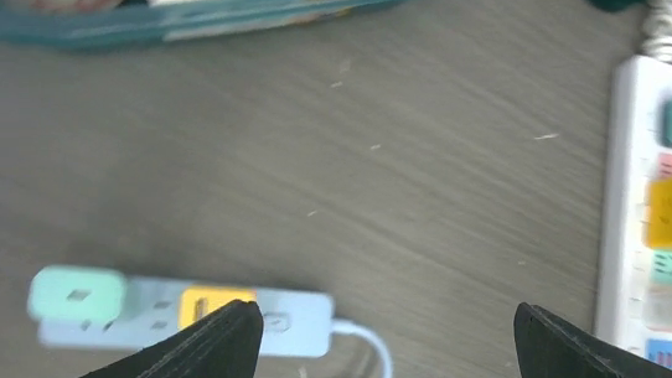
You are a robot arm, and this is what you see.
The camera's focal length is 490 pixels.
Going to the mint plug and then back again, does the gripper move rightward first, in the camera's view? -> no
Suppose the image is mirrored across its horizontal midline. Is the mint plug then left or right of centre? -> left
